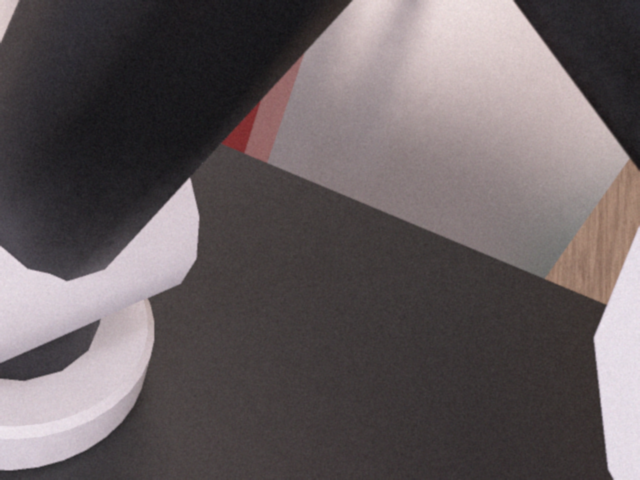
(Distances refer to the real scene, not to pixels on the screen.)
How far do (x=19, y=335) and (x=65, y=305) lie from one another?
0.071ft

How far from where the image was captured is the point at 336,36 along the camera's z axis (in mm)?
2162

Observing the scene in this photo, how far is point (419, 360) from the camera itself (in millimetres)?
547

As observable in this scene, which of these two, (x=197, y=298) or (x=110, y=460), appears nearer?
(x=110, y=460)

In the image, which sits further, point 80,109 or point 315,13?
point 80,109

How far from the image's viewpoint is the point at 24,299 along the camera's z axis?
1.143ft

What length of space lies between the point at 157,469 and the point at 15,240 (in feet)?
0.539

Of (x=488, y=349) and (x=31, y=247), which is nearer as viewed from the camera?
(x=31, y=247)

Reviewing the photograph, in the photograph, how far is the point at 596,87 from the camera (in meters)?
0.150

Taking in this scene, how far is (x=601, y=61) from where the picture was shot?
14.3 centimetres

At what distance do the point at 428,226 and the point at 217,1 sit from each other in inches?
61.44

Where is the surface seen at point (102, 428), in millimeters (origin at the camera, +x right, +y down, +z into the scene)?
(-106, 92, 432)

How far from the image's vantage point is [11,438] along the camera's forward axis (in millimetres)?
397

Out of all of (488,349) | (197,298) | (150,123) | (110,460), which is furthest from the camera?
(488,349)

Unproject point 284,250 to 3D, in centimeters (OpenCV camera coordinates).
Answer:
(-2.3, 0.7, 58.0)

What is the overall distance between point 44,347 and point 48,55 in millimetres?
188

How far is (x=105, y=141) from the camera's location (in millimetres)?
267

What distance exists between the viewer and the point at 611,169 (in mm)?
2111

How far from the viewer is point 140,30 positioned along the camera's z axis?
22.6cm

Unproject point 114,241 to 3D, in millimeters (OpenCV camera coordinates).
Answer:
(-78, 1, 337)

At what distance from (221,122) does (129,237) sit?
9.4cm

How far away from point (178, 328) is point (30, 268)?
0.172m

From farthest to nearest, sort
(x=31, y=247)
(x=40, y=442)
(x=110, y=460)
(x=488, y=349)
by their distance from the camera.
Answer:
(x=488, y=349) > (x=110, y=460) > (x=40, y=442) > (x=31, y=247)
